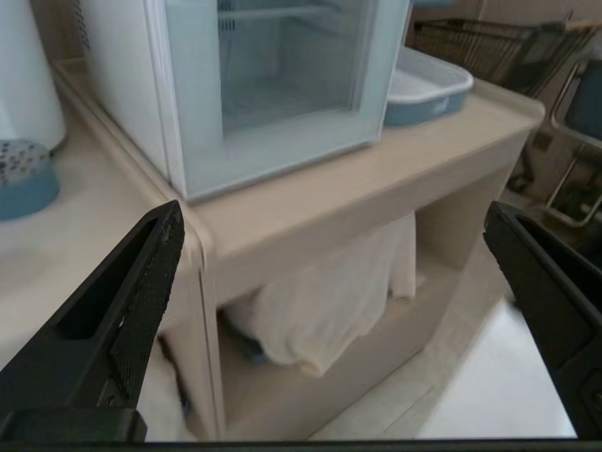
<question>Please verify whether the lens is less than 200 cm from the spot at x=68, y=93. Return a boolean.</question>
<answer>True</answer>
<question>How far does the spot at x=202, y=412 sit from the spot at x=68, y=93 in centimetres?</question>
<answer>61.8</answer>
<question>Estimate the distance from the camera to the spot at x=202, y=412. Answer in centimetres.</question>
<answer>74.1</answer>
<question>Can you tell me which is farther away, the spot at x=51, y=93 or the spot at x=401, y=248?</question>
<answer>spot at x=401, y=248</answer>
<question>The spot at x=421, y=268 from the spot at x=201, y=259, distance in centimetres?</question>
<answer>89.2</answer>
